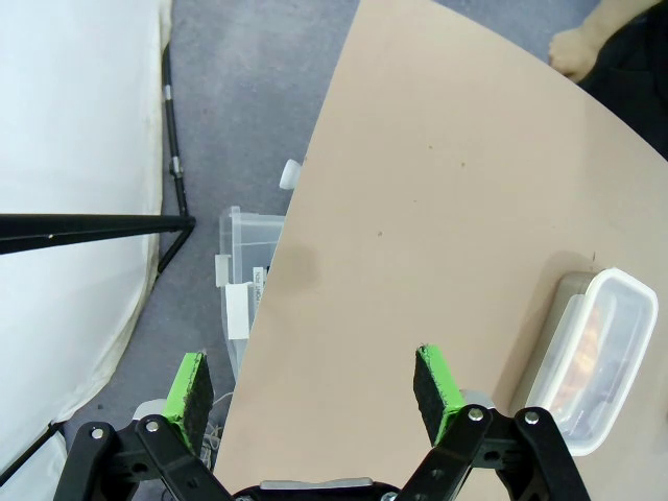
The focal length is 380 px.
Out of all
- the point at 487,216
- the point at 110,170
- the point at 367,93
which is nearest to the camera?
the point at 367,93

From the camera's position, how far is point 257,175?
3.708ft

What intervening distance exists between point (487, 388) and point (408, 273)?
5.86 inches

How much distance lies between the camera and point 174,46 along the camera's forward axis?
1035 millimetres

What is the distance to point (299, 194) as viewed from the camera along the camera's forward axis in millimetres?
290

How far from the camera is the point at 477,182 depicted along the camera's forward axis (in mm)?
310

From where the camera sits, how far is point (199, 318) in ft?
3.801

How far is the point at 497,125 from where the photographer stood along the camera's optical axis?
307mm

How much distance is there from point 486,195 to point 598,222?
0.153m

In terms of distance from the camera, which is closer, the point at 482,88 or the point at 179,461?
the point at 179,461

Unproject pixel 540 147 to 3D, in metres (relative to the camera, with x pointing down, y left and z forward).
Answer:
(-0.103, -0.197, 0.316)

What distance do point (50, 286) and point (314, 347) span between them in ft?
2.481

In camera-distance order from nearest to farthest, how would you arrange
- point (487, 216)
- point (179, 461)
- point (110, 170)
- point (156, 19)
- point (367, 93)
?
point (179, 461), point (367, 93), point (487, 216), point (110, 170), point (156, 19)

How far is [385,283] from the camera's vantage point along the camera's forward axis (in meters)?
0.308

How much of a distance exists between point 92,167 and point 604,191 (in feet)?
3.188

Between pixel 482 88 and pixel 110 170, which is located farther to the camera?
pixel 110 170

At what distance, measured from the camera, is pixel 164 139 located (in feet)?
3.514

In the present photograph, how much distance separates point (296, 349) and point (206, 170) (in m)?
0.944

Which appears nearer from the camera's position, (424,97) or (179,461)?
(179,461)

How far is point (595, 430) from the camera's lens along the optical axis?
31.0cm

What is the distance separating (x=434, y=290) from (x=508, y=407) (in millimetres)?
162

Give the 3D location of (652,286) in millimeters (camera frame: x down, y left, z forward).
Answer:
(40, -413, 365)

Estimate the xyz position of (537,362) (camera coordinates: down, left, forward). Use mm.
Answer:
(105, -199, 325)
